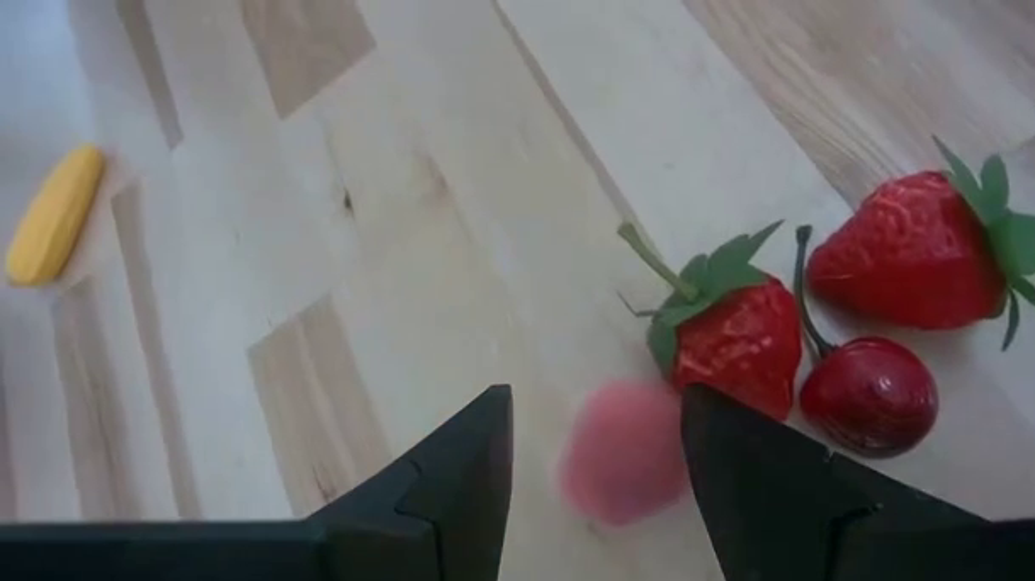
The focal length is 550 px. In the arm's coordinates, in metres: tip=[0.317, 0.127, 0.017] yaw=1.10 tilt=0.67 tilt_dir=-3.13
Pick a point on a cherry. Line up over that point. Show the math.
Cherry: pixel (870, 396)
Spot straight below the gripper: (627, 409)
Offset right in the image ≈ 0.051 m
Offset up in the image ≈ 0.001 m
Image right, in the arm's axes = (cos(yaw), sin(yaw)) = (cos(1.10), sin(1.10)) = (0.454, 0.891)
Image up, in the arm's axes = (-sin(yaw), cos(yaw)) = (-0.891, 0.454)
Move = offset right · image right + offset up · image up = 0.051 · (0.454, 0.891) + 0.001 · (-0.891, 0.454) = (0.022, 0.046) m
Goal = tip + move = (0.317, 0.127) + (0.022, 0.046) = (0.339, 0.173) m
Length of the move = √(0.022² + 0.046²) = 0.051 m
Already lined up (within 0.02 m)? 0.051 ≥ 0.02, so no
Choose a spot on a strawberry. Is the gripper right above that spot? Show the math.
Strawberry: pixel (731, 340)
Spot straight below the gripper: (627, 409)
Offset right in the image ≈ 0.025 m
Offset up in the image ≈ 0.012 m
Image right, in the arm's axes = (cos(yaw), sin(yaw)) = (cos(1.10), sin(1.10)) = (0.454, 0.891)
Image up, in the arm's axes = (-sin(yaw), cos(yaw)) = (-0.891, 0.454)
Move = offset right · image right + offset up · image up = 0.025 · (0.454, 0.891) + 0.012 · (-0.891, 0.454) = (0.001, 0.028) m
Goal = tip + move = (0.317, 0.127) + (0.001, 0.028) = (0.318, 0.155) m
Length of the move = √(0.001² + 0.028²) = 0.028 m
Lined up (within 0.02 m)? 0.028 ≥ 0.02, so no
